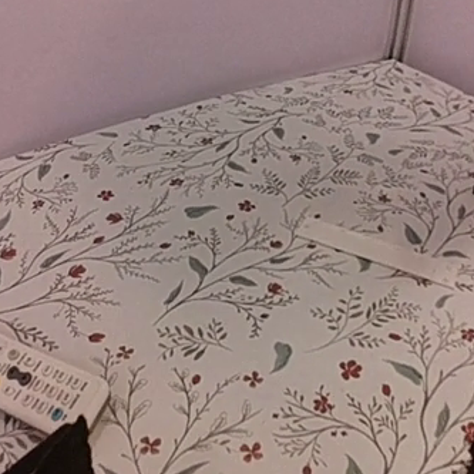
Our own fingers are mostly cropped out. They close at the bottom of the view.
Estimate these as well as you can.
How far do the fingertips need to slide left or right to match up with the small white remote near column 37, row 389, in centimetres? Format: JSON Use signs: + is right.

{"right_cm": -15.1}

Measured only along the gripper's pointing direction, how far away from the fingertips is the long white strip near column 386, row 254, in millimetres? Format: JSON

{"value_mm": 304}

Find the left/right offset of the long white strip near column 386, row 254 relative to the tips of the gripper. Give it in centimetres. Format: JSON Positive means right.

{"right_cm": 9.4}

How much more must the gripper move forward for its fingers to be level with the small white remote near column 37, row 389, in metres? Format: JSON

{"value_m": 0.127}

